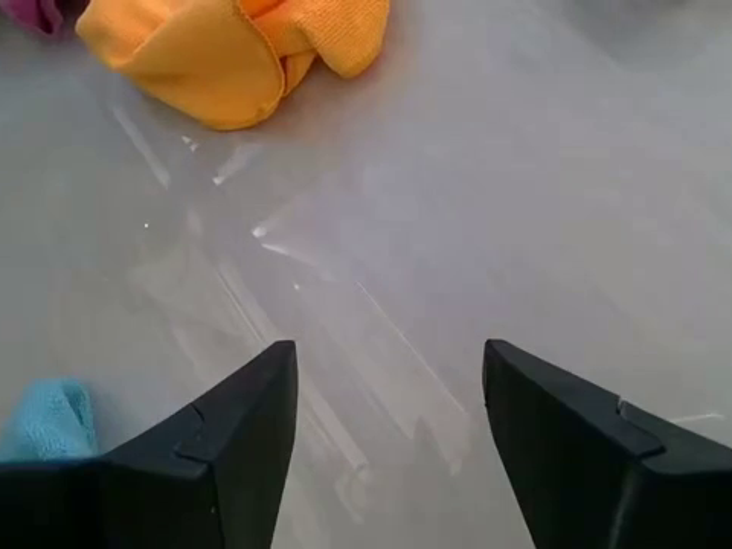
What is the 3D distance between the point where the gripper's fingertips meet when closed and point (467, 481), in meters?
0.112

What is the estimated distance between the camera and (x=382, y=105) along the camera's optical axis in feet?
0.874

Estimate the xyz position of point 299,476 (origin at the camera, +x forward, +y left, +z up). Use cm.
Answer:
(21.0, 2.9, -8.7)

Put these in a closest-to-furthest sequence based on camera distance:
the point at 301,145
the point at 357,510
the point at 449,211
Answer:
the point at 357,510
the point at 449,211
the point at 301,145

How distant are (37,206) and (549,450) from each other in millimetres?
331

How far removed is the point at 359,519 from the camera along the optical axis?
0.199 meters

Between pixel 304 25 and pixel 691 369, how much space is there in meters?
0.231

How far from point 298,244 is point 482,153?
101mm

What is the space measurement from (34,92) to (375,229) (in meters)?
0.283

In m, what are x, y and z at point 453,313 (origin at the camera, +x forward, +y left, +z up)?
(0.219, -0.038, -0.017)

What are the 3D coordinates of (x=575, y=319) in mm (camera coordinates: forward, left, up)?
(207, -87, -19)

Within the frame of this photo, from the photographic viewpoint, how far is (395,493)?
0.200m

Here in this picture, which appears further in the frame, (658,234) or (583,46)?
(583,46)

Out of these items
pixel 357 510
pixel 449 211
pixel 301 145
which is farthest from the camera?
pixel 301 145

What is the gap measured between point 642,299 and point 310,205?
0.516ft

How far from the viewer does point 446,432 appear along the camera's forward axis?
203 mm

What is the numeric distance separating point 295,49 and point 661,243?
200 mm

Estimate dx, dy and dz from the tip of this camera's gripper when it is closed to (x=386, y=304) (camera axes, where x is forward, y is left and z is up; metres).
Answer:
(0.118, -0.002, 0.005)

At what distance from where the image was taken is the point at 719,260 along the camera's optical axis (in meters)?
0.203

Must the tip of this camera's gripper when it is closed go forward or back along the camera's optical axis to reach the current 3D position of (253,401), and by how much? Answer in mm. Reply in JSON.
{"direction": "back", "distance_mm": 35}

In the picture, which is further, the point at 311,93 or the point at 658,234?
the point at 311,93

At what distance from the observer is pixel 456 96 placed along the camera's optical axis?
0.257 metres

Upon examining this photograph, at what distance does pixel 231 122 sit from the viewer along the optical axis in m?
0.278

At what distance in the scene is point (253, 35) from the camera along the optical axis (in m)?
0.246

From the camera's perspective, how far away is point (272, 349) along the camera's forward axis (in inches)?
3.95

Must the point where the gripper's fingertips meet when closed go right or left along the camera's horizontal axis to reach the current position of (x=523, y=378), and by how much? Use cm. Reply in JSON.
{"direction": "right", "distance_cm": 2.0}

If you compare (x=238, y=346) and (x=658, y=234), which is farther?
(x=238, y=346)
